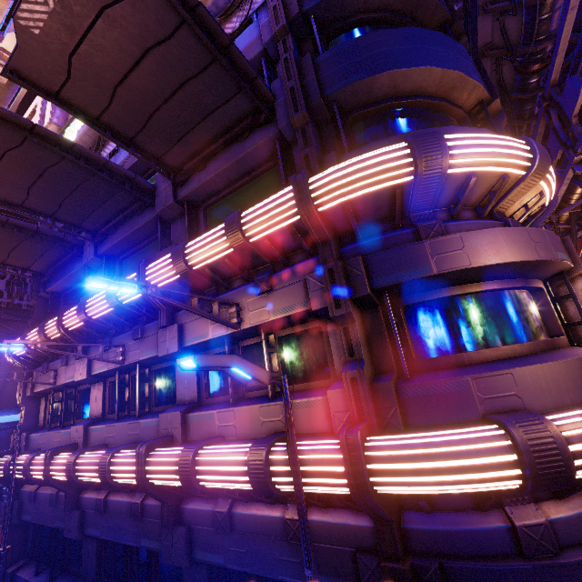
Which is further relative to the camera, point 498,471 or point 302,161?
point 302,161

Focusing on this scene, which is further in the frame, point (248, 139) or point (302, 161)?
point (248, 139)

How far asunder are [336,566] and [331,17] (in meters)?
12.2

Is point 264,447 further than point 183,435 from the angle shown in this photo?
No

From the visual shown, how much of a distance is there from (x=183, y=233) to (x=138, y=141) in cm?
276

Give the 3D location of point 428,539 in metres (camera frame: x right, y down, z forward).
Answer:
(2.02, 3.65, 4.27)

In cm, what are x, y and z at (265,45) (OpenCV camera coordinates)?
(-70, -685, 810)

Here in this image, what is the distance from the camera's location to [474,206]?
5875 mm

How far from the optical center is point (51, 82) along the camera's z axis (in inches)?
249

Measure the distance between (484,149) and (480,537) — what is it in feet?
19.7

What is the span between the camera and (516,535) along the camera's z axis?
395 centimetres

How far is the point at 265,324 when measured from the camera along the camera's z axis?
6.58 m

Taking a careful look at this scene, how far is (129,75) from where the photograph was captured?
21.2 feet

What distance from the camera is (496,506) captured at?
4250 millimetres

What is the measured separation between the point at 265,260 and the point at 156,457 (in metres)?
5.00

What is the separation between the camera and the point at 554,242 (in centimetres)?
559

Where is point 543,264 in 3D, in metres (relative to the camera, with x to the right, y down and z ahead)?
(4.61, -0.49, 5.32)

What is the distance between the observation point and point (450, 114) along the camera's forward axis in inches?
289

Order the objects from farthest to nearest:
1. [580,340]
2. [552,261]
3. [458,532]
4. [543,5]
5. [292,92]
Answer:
1. [543,5]
2. [292,92]
3. [580,340]
4. [552,261]
5. [458,532]

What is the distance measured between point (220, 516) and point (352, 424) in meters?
3.87

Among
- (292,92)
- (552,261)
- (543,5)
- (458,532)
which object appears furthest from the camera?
(543,5)

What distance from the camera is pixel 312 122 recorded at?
682 cm

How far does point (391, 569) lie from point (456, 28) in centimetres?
1277
